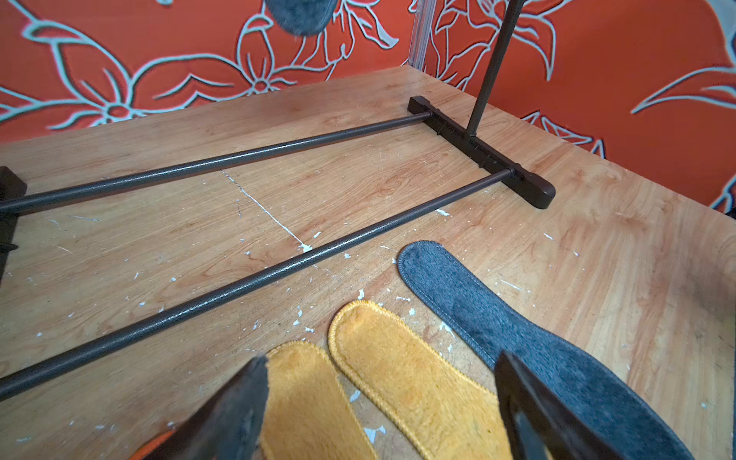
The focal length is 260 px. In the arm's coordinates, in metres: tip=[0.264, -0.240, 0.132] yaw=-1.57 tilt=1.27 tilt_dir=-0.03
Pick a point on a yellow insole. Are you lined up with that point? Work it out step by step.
Yellow insole: pixel (441, 408)
Spot straight below the gripper: (356, 431)
Gap right in the picture: about 0.061 m
Gap up in the picture: about 0.014 m
Picture right, in the arm's axes = (cos(yaw), sin(yaw)) = (cos(-1.57), sin(-1.57)) = (0.001, -1.000)
Picture up, in the arm's axes = (-sin(yaw), cos(yaw)) = (1.000, 0.001)
Move = gap right * picture right + gap up * picture up = 0.061 * (0.001, -1.000) + 0.014 * (1.000, 0.001) = (0.014, -0.061) m
Goal = tip + move = (0.264, -0.240) + (0.014, -0.061) = (0.278, -0.301) m
Distance to move = sqrt(0.014^2 + (-0.061)^2) = 0.063 m
Lined up (within 0.02 m)? 0.063 >= 0.02, so no
